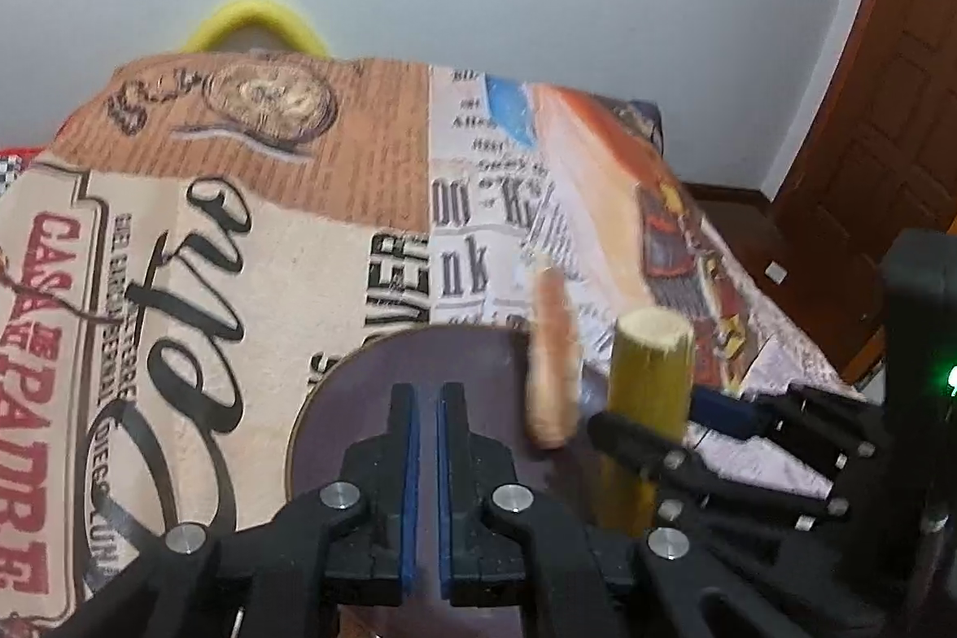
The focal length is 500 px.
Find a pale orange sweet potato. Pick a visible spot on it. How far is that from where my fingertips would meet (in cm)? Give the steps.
Where the fingertips would meet: at (434, 401), depth ≈ 13.1 cm
Pale orange sweet potato: at (552, 366), depth ≈ 24.6 cm
Ahead = object depth − fingertip depth = 24.6 − 13.1 = 11.5 cm
Right of the fingertips ≈ 6.0 cm
Down from the fingertips ≈ 1.4 cm
Total distance = √(ahead² + right² + down²) = √(11.5² + 6.0² + 1.4²) = 13.0 cm
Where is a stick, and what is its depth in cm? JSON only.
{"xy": [647, 390], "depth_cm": 17.5}
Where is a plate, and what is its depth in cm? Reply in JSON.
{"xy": [369, 390], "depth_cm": 24.4}
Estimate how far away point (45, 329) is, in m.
0.219
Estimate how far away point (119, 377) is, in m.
0.219
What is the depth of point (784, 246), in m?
1.754
